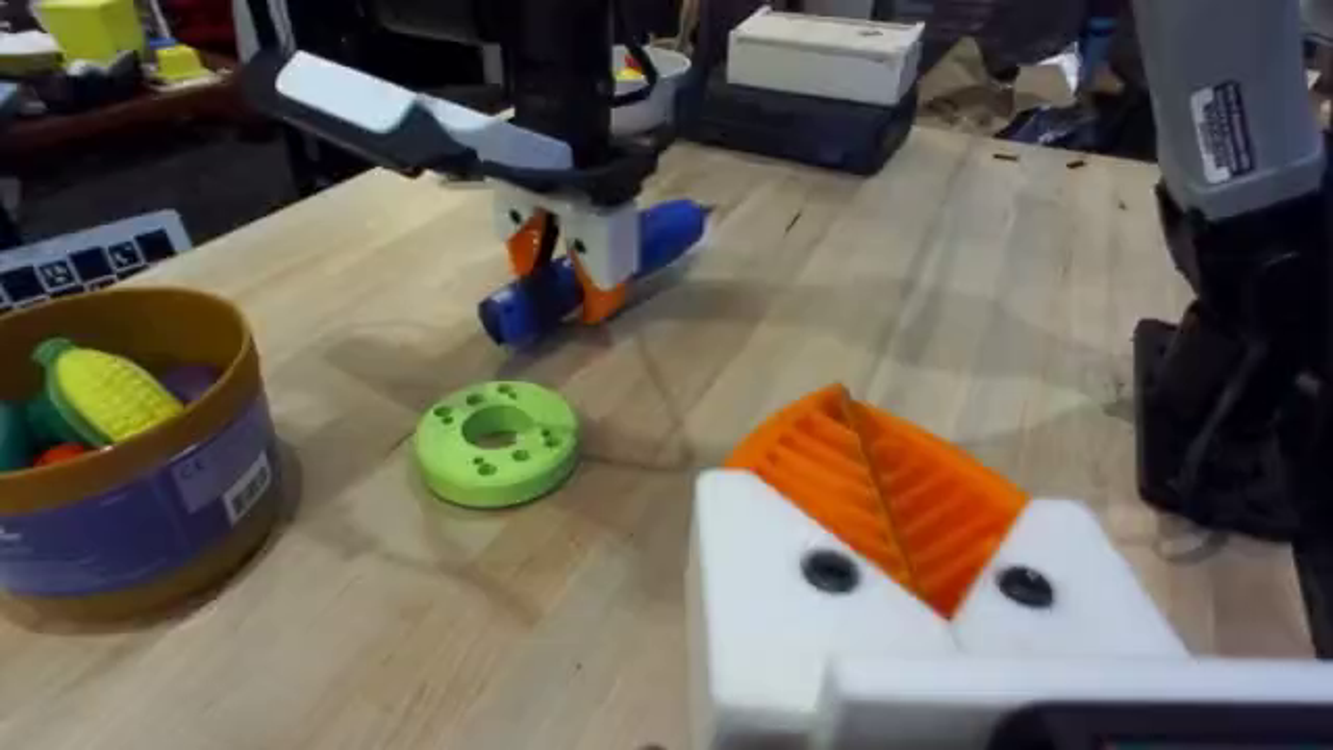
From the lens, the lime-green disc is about 43.4 cm away.
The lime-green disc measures 8.5 cm across.
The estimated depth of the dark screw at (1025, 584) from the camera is 11.5 cm.
